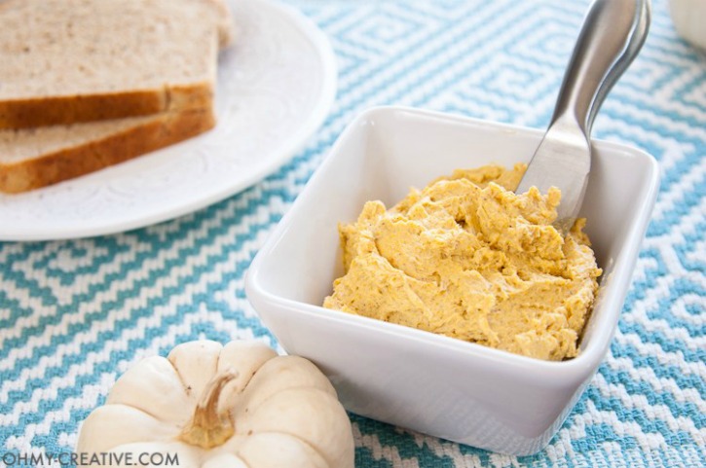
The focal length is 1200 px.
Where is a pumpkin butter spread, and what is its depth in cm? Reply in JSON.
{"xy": [471, 266], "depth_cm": 35.4}
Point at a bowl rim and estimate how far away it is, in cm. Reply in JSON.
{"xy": [456, 344], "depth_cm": 32.5}
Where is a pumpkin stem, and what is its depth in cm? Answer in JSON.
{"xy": [209, 415], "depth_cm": 33.3}
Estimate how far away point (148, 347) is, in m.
0.415
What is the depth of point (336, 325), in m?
0.336
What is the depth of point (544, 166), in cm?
39.3
